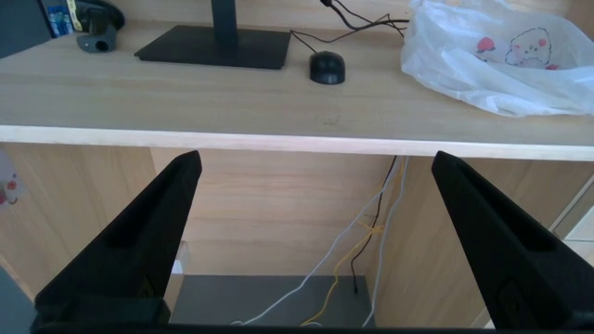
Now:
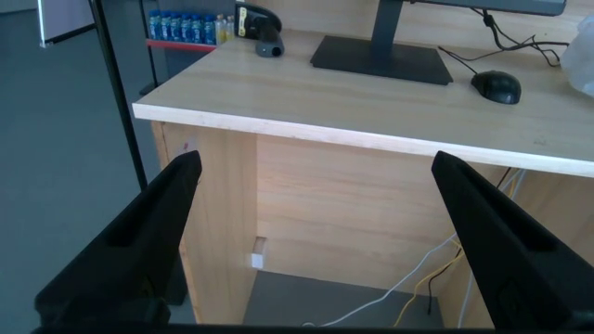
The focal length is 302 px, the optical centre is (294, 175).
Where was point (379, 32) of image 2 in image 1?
[218, 17]
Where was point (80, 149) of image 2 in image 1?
out of view
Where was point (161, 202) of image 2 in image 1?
on the gripper
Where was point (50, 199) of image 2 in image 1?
out of view
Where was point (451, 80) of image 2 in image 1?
[283, 63]
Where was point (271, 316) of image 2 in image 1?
[196, 320]
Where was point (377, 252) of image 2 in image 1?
[297, 241]
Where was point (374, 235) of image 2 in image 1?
[290, 224]
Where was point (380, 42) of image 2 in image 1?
[222, 28]
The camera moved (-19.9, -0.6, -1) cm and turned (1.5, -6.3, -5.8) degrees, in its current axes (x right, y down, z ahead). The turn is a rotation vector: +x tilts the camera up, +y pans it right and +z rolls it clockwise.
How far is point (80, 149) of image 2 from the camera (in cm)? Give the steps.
Match in image 1: out of view, so can't triangulate
Depth ≈ 180.7 cm
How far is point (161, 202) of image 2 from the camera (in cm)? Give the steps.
Match in image 1: it moves with the camera, so can't triangulate
Depth ≈ 9.7 cm
